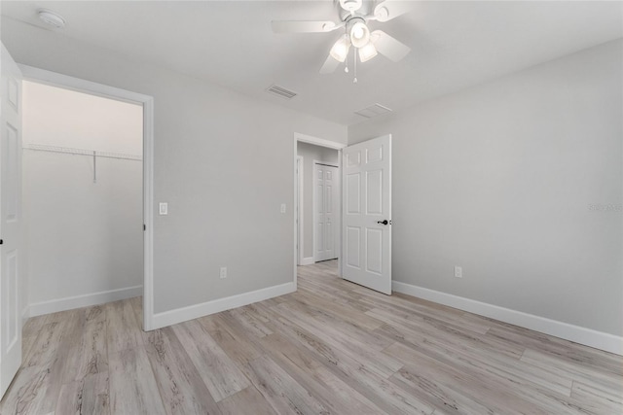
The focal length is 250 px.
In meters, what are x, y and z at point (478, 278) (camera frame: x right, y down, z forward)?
(1.78, 0.76, 2.69)

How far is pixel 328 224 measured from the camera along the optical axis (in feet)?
17.9

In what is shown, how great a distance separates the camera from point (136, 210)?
10.5 ft

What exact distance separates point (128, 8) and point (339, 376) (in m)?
2.84

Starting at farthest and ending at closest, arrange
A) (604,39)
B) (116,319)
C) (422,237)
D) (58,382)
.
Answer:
(422,237) > (116,319) > (604,39) > (58,382)

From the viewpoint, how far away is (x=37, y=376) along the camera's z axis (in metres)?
1.65

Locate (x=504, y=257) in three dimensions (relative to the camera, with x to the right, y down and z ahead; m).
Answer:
(1.93, 0.50, 2.52)

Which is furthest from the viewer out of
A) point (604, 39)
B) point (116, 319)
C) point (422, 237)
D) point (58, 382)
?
point (422, 237)

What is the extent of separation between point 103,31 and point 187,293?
231 cm

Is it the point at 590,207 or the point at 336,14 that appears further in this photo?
the point at 590,207

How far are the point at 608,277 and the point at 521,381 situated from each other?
3.92 feet

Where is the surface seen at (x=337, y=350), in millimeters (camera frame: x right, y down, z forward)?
(205, 1135, 2004)

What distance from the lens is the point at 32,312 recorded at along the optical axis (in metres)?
2.53

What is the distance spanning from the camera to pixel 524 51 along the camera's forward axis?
211 cm

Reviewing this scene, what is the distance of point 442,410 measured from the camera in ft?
4.64

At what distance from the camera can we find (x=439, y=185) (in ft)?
9.86

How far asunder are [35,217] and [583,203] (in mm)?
5132

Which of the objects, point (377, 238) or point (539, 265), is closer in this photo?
point (539, 265)

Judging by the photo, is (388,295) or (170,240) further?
(388,295)

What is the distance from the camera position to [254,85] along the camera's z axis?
2.73 meters

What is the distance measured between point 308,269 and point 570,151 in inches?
146

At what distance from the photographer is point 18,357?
1706 millimetres

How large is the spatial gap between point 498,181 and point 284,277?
2.65m
